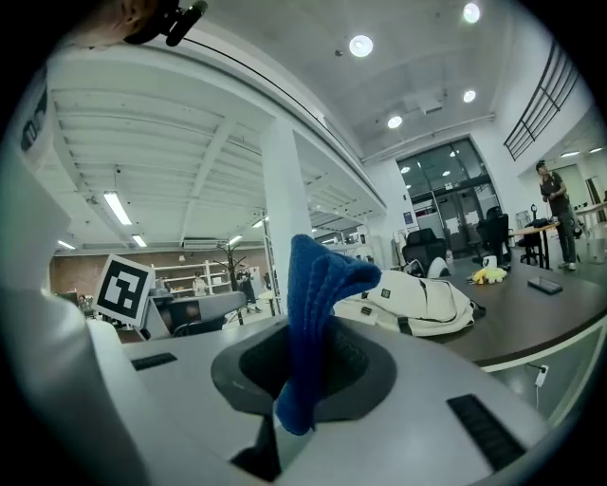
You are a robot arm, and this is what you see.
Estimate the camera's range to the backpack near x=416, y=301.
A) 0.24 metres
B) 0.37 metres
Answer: B
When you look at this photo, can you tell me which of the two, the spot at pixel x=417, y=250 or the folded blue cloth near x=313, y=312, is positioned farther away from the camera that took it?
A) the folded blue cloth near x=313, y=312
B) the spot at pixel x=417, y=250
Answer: B
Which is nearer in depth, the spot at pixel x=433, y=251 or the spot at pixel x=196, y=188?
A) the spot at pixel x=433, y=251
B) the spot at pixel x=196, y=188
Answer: A
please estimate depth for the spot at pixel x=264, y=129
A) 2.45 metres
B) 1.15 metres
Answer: B
